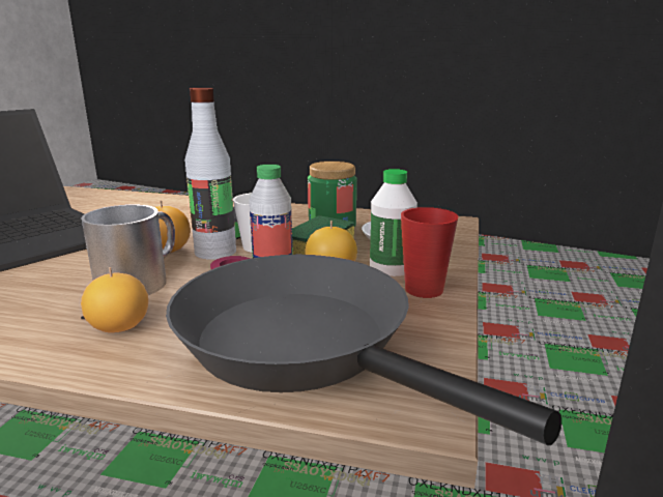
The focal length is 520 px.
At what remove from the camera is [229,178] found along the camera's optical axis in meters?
0.731

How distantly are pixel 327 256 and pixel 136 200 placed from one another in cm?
56.2

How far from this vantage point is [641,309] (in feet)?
2.979

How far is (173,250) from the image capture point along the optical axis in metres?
0.756

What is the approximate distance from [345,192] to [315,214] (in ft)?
0.204

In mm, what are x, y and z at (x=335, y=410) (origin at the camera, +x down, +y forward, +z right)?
(135, 435, 3)

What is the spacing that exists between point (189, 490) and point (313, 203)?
0.844 meters

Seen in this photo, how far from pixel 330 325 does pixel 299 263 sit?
0.109 m

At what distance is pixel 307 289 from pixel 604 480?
81.2 centimetres

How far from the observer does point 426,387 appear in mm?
383

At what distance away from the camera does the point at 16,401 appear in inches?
19.22

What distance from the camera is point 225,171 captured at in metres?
0.719

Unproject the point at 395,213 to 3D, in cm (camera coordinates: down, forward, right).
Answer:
(-4.4, 66.1, 8.1)

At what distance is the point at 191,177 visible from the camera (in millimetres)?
713

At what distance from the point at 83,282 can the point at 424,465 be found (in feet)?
1.622

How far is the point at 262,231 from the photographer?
67.4cm

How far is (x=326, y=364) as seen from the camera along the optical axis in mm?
432

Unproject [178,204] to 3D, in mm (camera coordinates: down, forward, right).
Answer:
(-85, 1011, -294)
